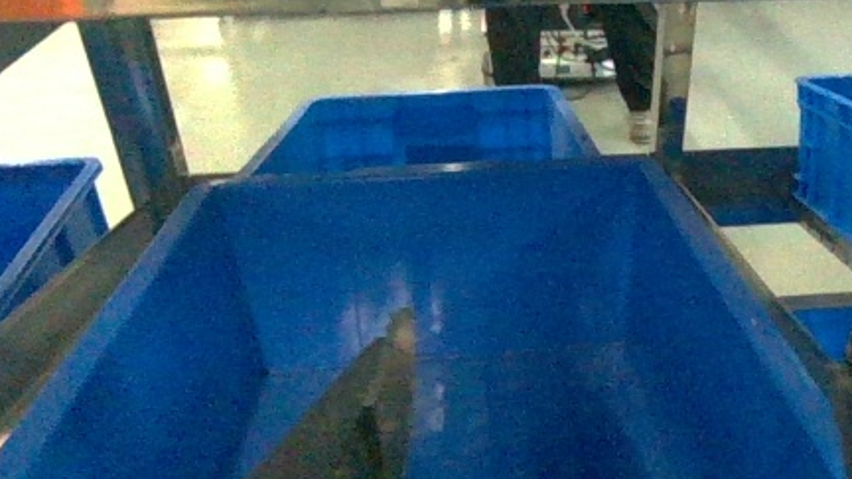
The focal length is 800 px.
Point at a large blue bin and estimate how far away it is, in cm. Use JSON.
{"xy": [515, 123], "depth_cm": 101.5}
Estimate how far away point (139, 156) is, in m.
0.939
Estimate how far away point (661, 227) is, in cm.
56.6
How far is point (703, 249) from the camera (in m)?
0.495
